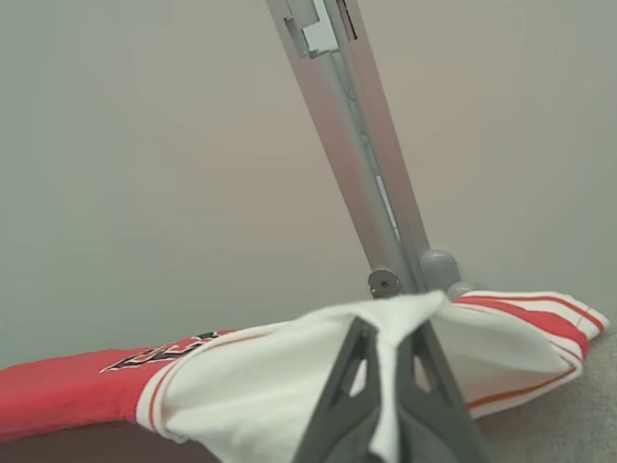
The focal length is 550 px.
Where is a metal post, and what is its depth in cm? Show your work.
Position in the image: (340, 104)
Endpoints: (303, 98), (377, 70)
Span in pixels = sqrt((377 - 303)**2 + (98 - 70)**2) = 79 px
Actual span ~ 7.3 cm
Distance = focal length * actual span / span in pixels = 550 * 7.3 / 79 = 50.8 cm
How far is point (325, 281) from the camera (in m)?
0.617
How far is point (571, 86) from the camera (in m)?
0.457
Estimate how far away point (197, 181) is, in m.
0.579
